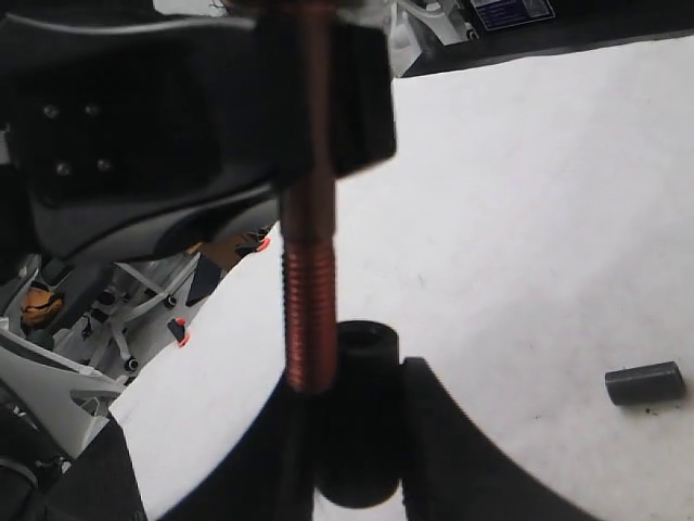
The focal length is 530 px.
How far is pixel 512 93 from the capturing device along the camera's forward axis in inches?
22.37

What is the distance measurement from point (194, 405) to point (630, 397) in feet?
1.394

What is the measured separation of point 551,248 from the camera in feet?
1.276

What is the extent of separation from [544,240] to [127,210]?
347mm

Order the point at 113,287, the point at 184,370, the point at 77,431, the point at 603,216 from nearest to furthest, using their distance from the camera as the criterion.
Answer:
1. the point at 603,216
2. the point at 184,370
3. the point at 77,431
4. the point at 113,287

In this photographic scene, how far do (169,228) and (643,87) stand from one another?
0.448 meters

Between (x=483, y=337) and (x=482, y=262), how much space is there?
0.073 m

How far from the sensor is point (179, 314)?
7.910 ft

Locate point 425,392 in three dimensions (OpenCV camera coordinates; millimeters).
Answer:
(14, 28, 96)

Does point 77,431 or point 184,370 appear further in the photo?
point 77,431

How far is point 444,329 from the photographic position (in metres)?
0.401

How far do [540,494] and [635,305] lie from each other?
0.950 feet

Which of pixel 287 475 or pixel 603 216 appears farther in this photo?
pixel 603 216

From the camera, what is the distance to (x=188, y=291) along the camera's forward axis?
2591 millimetres

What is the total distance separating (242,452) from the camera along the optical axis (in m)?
0.082

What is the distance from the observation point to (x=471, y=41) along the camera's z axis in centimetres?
74.2

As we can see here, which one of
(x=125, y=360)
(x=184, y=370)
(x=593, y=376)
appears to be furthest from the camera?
(x=125, y=360)

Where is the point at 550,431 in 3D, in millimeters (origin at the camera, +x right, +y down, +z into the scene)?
(113, 108, 299)

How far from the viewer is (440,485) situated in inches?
2.77

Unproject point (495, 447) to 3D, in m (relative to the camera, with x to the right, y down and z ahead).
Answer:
(0.022, 0.031, 0.079)

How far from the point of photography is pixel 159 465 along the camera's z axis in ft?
1.707

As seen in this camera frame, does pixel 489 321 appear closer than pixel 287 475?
No

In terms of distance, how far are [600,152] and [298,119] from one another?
405 mm
